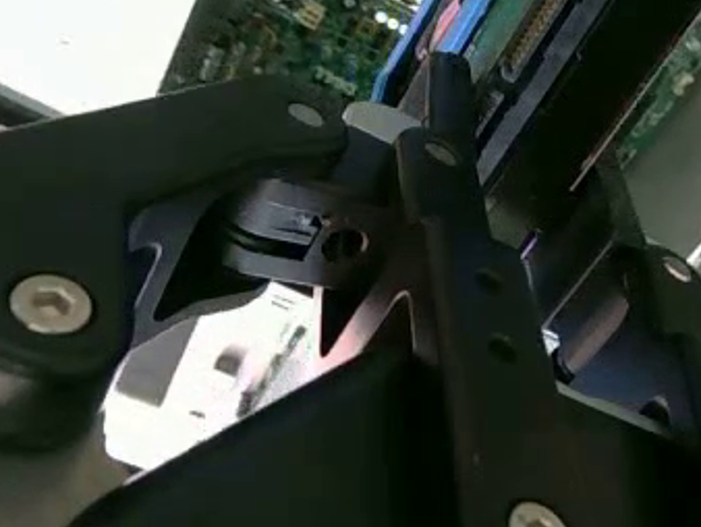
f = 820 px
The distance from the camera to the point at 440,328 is 0.083 m.
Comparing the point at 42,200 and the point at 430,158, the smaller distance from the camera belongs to the point at 42,200.
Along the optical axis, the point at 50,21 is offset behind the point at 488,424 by 0.252 m.
